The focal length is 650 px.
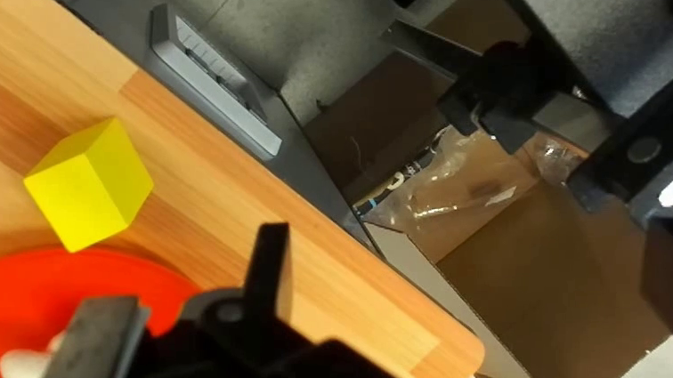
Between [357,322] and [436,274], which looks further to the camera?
[436,274]

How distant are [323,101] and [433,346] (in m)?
0.591

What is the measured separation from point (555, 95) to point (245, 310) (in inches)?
6.30

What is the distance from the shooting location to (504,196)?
104.6 cm

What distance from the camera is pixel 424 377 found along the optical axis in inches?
17.20

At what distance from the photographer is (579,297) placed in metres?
0.841

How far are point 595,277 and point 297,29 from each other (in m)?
0.526

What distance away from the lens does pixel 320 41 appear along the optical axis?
929 millimetres

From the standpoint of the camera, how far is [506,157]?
1.018 metres

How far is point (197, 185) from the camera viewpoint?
0.342m

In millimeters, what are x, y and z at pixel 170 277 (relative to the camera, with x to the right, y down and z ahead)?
(-88, 47, 351)

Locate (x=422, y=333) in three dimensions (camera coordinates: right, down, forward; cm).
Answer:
(5.6, 9.4, 42.2)

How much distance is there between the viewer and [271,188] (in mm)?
353

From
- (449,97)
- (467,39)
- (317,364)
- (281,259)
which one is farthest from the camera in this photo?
(467,39)

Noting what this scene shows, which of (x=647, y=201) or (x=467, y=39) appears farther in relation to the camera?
(x=467, y=39)

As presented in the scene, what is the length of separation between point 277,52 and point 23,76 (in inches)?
25.20

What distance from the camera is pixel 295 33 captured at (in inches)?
36.10
